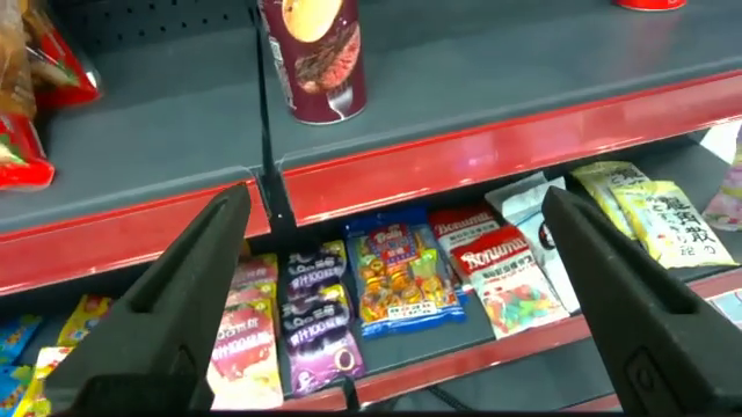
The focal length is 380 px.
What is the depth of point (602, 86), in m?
0.29
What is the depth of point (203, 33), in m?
0.45
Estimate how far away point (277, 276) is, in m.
0.69
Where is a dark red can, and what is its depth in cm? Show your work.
Pixel: (312, 51)
Edge pixels: (274, 64), (363, 56)
Size in the image = √((363 − 274)² + (64 − 56)²) = 89 px
Physical size ≈ 6.4 cm
Depth = focal length × physical size / size in the image = 380 × 6.4 / 89 = 27.3 cm
